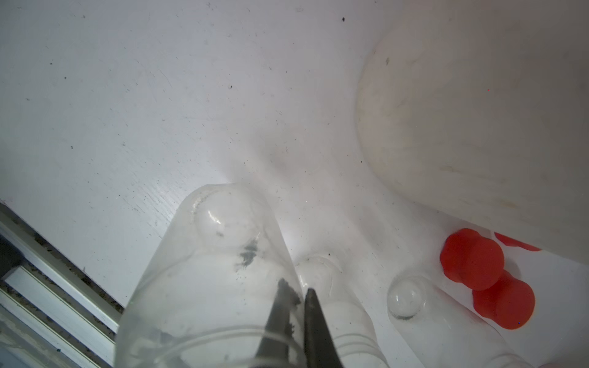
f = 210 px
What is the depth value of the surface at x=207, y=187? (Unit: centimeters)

22.8 cm

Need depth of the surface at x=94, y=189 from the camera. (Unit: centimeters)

21.3 cm

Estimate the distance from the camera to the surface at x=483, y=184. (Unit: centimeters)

11.8 cm

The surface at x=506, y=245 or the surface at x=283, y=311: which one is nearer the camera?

the surface at x=283, y=311

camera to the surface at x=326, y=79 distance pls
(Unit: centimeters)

23.8 cm

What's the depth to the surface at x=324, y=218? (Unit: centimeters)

25.3 cm

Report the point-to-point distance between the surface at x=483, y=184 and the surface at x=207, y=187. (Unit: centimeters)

23.3 cm

